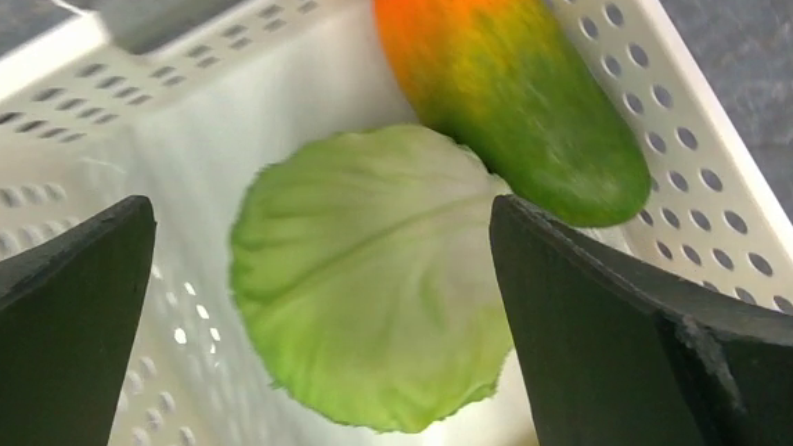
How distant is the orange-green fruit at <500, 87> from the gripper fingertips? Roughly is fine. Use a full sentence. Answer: From the fingertips, the distance to the orange-green fruit at <500, 87> comes to 0.08 metres.
